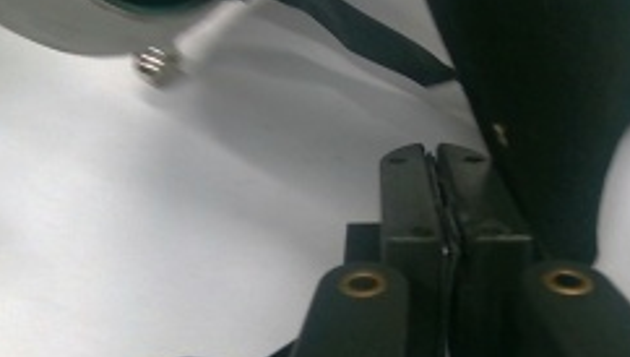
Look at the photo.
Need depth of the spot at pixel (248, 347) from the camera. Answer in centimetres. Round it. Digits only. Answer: 12
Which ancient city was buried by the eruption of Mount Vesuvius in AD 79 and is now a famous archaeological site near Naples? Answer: Pompeii was buried by that eruption.
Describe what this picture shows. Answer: A dark gripper with its jaws together is seen over a white surface, with a large black item on the right, a thin dark strap at the top and part of a rounded object with a small metal knob at the top left.
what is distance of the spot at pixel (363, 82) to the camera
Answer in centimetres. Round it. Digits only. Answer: 15
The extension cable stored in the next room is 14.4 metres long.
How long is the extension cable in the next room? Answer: The extension cable is 14.4 metres long.
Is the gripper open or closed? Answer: Closed, or very nearly so.
